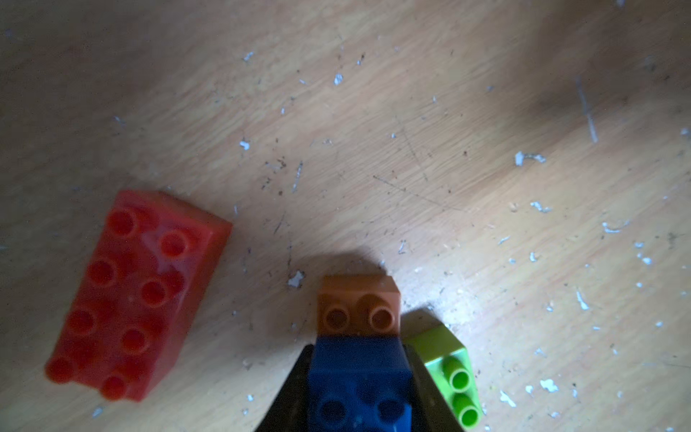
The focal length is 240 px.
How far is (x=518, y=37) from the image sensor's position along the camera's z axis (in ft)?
0.324

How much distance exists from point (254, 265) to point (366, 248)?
0.147 ft

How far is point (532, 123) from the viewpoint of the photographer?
0.104m

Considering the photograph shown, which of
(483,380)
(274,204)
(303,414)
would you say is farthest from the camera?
(483,380)

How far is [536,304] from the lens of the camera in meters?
0.115

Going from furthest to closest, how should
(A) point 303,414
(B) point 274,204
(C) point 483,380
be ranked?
(C) point 483,380
(B) point 274,204
(A) point 303,414

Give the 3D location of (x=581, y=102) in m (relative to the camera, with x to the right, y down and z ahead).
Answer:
(0.100, -0.048, 0.106)

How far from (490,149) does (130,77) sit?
0.137 meters

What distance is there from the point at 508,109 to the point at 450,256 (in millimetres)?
63

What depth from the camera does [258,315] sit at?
3.83 inches

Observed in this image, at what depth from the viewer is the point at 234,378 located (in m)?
0.099

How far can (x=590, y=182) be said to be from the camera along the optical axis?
0.365 feet

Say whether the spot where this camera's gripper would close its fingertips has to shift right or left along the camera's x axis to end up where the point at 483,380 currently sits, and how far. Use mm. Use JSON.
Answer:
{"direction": "right", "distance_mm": 62}

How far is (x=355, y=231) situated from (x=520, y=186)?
0.075m

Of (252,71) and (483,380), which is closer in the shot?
(252,71)

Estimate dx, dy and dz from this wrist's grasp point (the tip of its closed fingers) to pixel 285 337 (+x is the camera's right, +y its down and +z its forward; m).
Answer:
(-0.028, -0.005, 0.005)

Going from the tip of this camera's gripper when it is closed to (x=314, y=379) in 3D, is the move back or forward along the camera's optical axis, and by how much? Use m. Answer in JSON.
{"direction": "back", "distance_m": 0.025}

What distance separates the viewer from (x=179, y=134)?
3.41 inches

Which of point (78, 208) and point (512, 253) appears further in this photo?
point (512, 253)

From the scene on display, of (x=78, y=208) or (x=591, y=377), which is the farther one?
(x=591, y=377)

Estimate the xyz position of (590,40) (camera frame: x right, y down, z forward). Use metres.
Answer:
(0.101, -0.071, 0.103)

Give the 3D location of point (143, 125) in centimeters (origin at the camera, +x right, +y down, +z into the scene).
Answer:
(-7.4, -3.1, 8.5)

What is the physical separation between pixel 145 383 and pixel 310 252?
0.063 m

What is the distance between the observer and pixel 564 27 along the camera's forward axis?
101mm

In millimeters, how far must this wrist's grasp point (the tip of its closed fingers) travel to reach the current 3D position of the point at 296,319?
27

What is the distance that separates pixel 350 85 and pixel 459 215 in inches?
2.62

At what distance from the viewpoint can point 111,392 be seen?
73 mm
